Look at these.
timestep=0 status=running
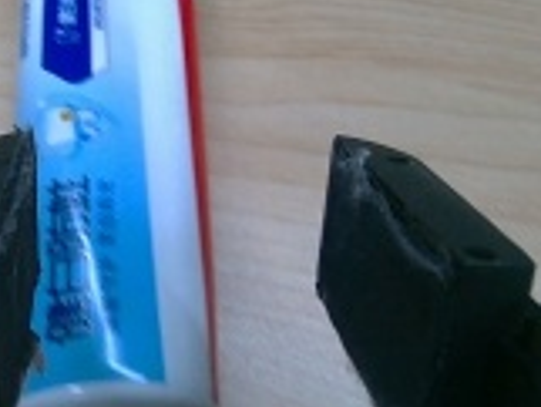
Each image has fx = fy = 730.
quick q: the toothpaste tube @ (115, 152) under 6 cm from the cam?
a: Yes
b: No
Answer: b
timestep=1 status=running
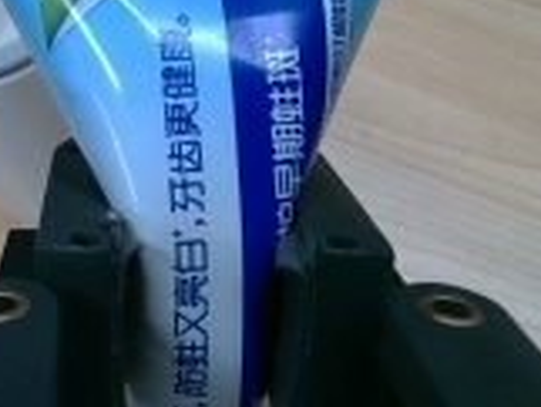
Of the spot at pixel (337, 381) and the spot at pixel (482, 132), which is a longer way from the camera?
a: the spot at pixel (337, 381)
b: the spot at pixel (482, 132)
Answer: b
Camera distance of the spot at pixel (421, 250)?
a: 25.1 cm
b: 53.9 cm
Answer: a
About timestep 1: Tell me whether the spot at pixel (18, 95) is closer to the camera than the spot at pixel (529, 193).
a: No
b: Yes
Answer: b
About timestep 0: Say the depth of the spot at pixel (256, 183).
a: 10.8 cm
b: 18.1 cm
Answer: b
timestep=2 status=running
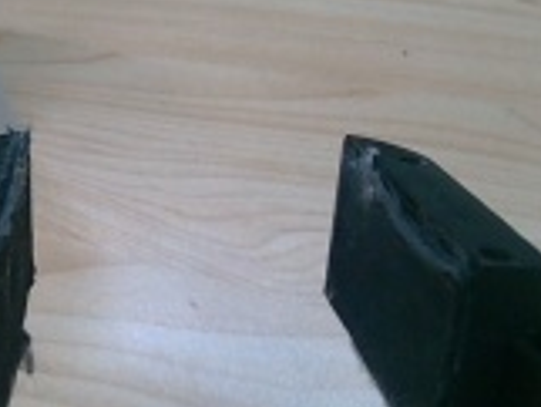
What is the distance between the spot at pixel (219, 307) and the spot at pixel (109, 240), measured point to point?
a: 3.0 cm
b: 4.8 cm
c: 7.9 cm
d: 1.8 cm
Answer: b
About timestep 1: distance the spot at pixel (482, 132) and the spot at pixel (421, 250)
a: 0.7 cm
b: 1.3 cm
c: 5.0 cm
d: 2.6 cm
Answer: c
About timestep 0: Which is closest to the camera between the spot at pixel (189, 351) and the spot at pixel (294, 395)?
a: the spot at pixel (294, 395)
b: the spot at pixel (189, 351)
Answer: b
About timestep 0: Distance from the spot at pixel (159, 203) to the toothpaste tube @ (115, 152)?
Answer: 1.3 cm
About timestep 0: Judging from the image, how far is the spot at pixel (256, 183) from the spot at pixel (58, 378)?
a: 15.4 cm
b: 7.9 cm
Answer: b
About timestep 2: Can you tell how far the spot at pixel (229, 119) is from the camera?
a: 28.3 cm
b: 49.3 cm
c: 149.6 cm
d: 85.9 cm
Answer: a
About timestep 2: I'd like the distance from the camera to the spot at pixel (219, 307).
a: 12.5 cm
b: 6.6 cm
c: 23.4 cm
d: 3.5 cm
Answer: c
